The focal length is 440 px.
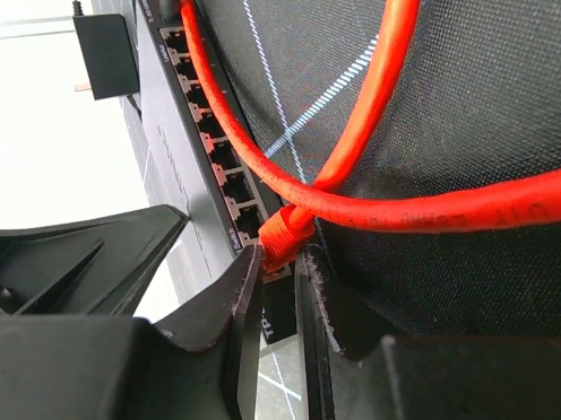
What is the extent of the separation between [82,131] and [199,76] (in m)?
0.588

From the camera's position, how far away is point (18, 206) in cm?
63.8

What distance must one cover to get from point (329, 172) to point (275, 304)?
0.057m

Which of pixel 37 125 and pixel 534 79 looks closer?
pixel 534 79

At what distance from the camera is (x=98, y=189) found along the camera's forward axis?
67.5 centimetres

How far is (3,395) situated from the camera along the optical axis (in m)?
0.031

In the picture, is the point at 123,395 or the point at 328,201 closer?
the point at 123,395

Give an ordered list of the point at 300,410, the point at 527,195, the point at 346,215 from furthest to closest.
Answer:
the point at 300,410 → the point at 346,215 → the point at 527,195

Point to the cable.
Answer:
[511,200]

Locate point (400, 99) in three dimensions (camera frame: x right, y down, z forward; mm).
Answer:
(25, -23, 91)

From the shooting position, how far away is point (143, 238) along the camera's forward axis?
206 mm

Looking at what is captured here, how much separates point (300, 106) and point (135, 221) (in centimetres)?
11.2

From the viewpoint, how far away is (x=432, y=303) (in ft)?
0.327

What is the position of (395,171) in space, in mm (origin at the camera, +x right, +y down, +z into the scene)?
(26, -9, 100)

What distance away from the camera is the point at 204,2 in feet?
0.620

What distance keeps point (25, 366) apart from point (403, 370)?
0.028 m

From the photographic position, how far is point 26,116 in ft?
2.175

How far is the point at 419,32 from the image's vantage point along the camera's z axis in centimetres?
8.1
